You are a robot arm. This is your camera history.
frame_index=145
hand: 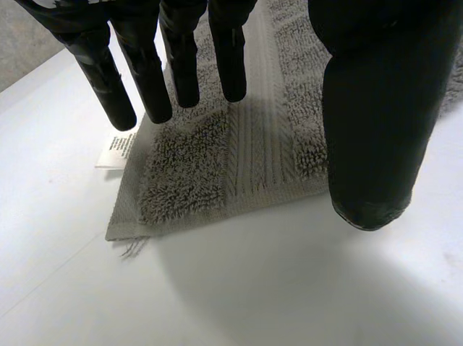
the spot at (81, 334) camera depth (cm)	13.6
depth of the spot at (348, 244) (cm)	11.5
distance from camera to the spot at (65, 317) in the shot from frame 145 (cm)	14.6
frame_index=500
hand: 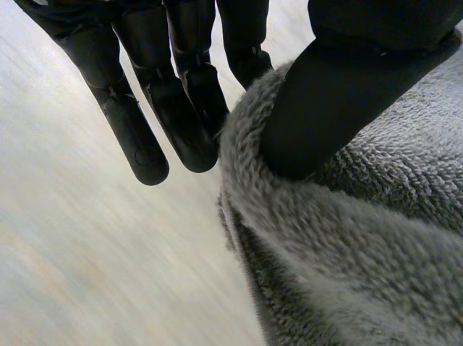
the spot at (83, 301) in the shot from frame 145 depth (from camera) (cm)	14.8
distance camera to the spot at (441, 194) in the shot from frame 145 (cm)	11.4
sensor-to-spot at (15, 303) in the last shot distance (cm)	42.4
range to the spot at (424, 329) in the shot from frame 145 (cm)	9.1
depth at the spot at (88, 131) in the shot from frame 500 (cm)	52.7
